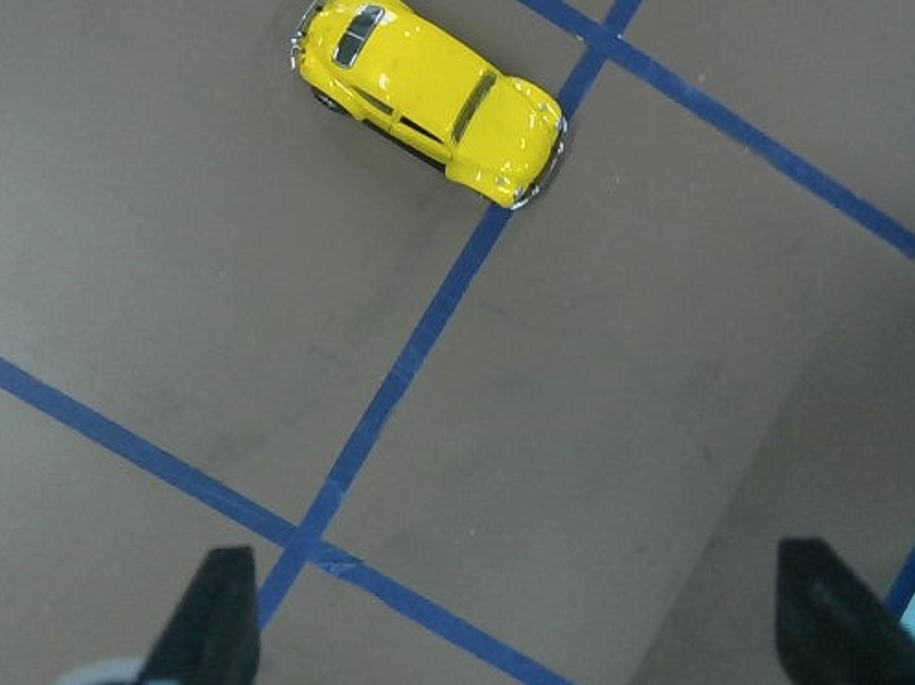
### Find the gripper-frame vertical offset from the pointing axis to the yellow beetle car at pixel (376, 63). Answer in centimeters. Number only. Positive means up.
11.3

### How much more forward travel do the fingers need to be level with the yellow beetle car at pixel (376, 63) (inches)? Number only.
6.4

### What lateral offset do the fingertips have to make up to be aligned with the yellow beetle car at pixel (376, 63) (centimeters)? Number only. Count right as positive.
-3.9

